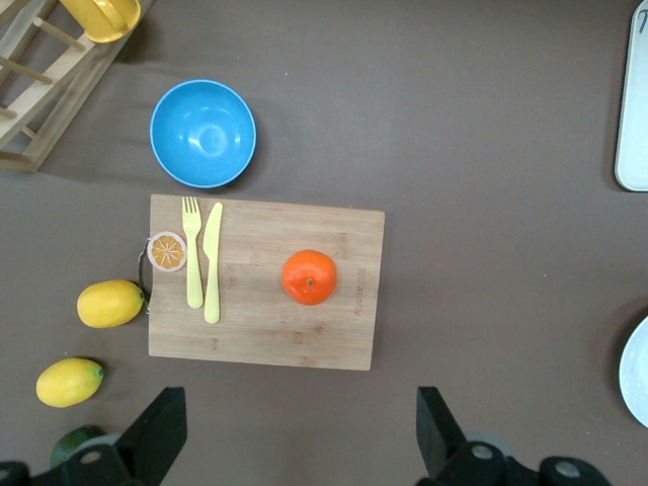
**Please work out how wide the orange at (309, 277) is. (Unit: cm) Format: JSON**
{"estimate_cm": 7.2}

**Estimate the true distance between the cutting board at (264, 328) and the orange at (309, 277). (Unit: cm) Format: JSON**
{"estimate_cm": 12.4}

